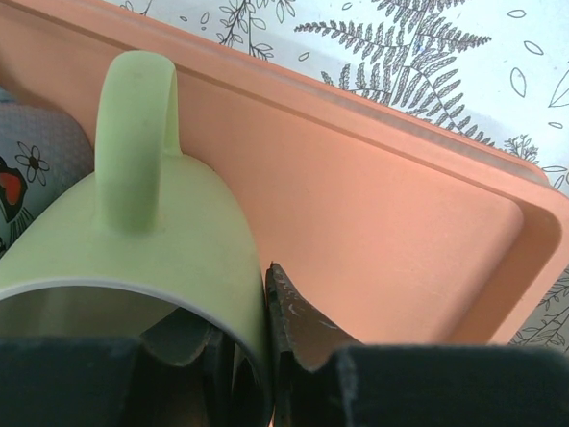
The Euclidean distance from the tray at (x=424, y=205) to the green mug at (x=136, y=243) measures 128 mm.
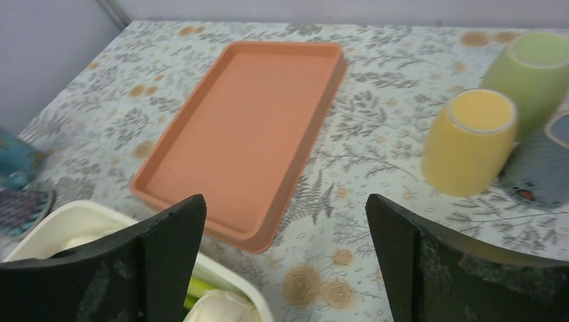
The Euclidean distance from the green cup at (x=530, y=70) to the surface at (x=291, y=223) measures 297 mm.
